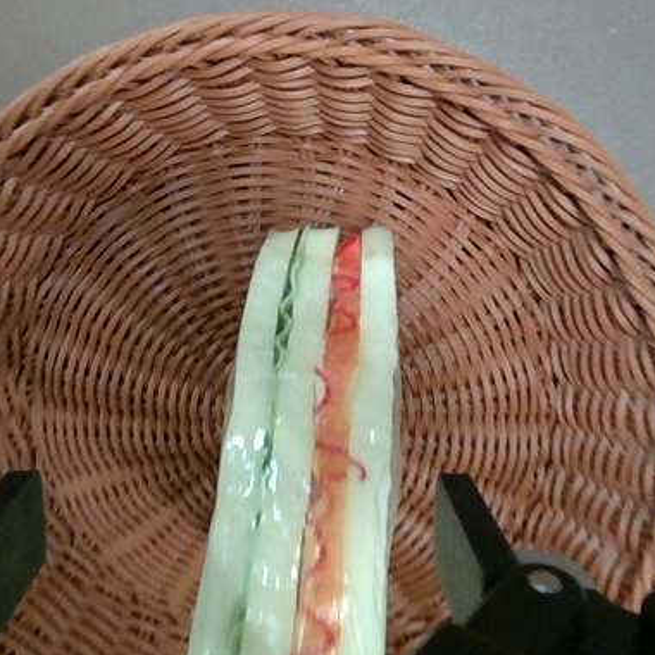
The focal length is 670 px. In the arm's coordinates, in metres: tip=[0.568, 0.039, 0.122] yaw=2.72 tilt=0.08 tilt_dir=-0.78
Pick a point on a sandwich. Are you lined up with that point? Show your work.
Sandwich: pixel (314, 416)
Spot straight below the gripper: (260, 432)
Gap right in the picture: about 0.015 m
Gap up in the picture: about 0.005 m
Picture right, in the arm's axes = (cos(yaw), sin(yaw)) = (cos(2.72), sin(2.72)) = (-0.912, 0.409)
Picture up, in the arm's axes = (-sin(yaw), cos(yaw)) = (-0.409, -0.912)
Move = gap right * picture right + gap up * picture up = 0.015 * (-0.912, 0.409) + 0.005 * (-0.409, -0.912) = (-0.016, 0.002) m
Goal = tip + move = (0.568, 0.039) + (-0.016, 0.002) = (0.552, 0.041) m
Distance to move = sqrt((-0.016)^2 + 0.002^2) = 0.016 m
Lined up (within 0.02 m)? 0.016 < 0.02, so yes
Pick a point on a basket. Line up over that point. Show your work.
Basket: pixel (85, 174)
Spot straight below the gripper: (260, 432)
Gap right in the picture: about -0.071 m
Gap up in the picture: about 0.076 m
Picture right, in the arm's axes = (cos(yaw), sin(yaw)) = (cos(2.72), sin(2.72)) = (-0.912, 0.409)
Picture up, in the arm's axes = (-sin(yaw), cos(yaw)) = (-0.409, -0.912)
Move = gap right * picture right + gap up * picture up = -0.071 * (-0.912, 0.409) + 0.076 * (-0.409, -0.912) = (0.034, -0.098) m
Goal = tip + move = (0.568, 0.039) + (0.034, -0.098) = (0.602, -0.059) m
Distance to move = sqrt(0.034^2 + (-0.098)^2) = 0.104 m
Lined up before the move (within 0.02 m)? 0.104 >= 0.02, so no
